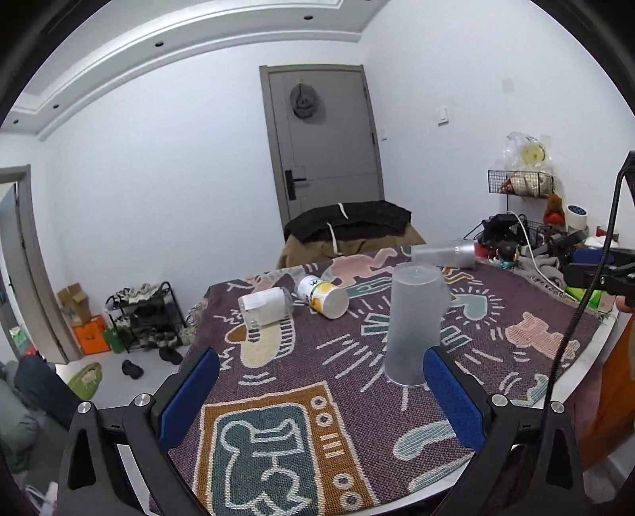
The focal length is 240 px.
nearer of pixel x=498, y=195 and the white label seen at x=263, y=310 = white label seen at x=263, y=310
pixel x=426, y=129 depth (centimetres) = 120.9
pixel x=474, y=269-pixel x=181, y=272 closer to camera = pixel x=474, y=269
